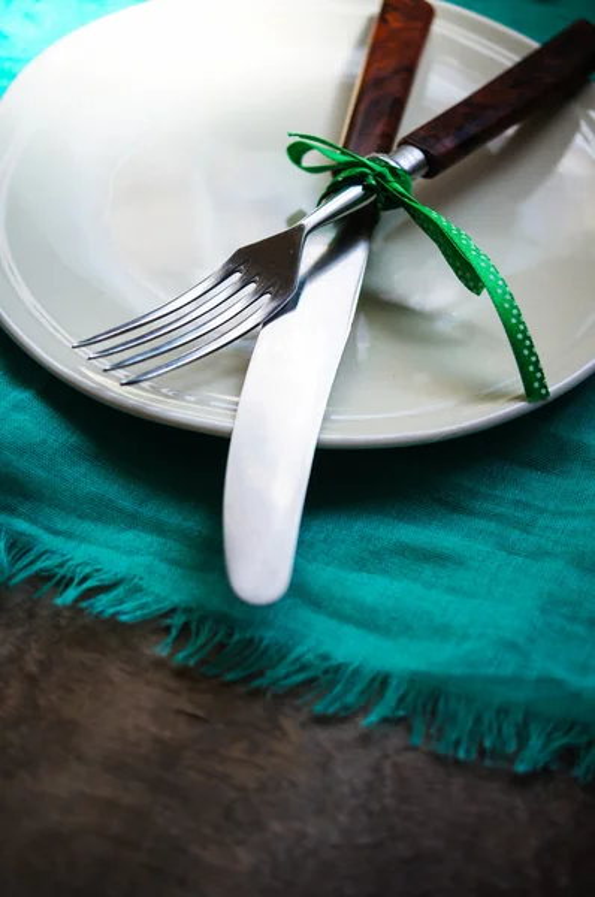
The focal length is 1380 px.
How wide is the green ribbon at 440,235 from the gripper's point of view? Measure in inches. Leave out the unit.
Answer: 0.3
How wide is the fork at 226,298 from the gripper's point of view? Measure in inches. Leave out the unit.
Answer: 0.9
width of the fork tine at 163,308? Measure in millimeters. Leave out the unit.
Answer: 4
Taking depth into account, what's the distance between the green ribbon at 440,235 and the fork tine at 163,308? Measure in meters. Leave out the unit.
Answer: 0.094
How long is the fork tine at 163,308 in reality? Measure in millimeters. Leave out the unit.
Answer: 56
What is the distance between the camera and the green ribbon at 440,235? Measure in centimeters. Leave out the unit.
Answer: 45.0
